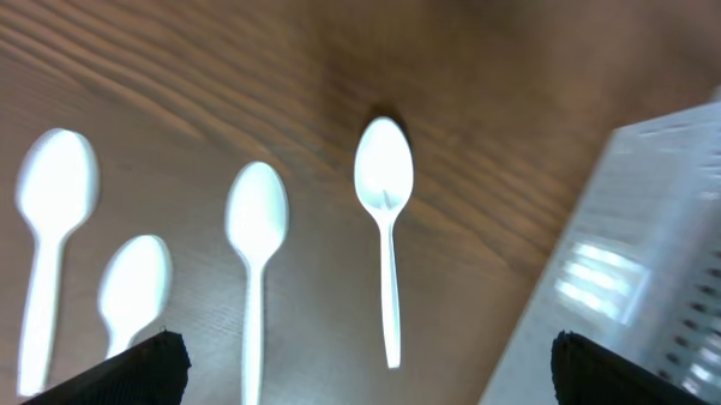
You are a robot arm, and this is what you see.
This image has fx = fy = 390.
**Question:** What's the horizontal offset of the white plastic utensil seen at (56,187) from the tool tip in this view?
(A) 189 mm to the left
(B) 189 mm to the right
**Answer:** A

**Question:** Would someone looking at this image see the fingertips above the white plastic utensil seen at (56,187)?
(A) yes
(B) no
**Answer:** B

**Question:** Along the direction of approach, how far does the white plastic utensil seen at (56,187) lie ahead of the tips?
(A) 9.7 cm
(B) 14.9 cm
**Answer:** B

